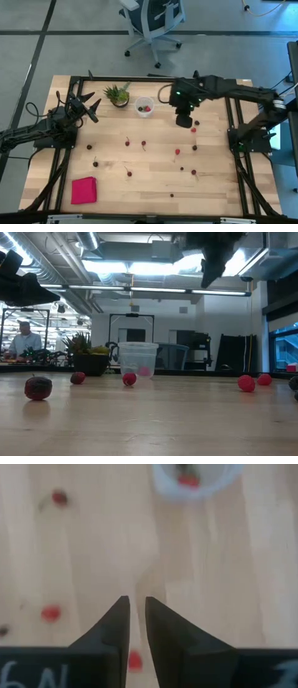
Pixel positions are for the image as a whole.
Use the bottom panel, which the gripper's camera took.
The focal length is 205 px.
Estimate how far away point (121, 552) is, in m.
0.31
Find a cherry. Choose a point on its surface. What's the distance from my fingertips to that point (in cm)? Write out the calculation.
Where the fingertips would meet: pixel (139, 611), depth ≈ 10.9 cm
Cherry: pixel (135, 660), depth ≈ 31.5 cm
Forward = object depth - fingertip depth = 31.5 - 10.9 = 20.6 cm
Right of the fingertips ≈ 1.3 cm
Down from the fingertips ≈ 11.0 cm
Straight-line distance = sqrt(forward^2 + right^2 + down^2) = sqrt(20.6^2 + 1.3^2 + 11.0^2) = 23.4 cm
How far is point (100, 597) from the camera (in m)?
0.32
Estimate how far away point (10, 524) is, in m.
0.32
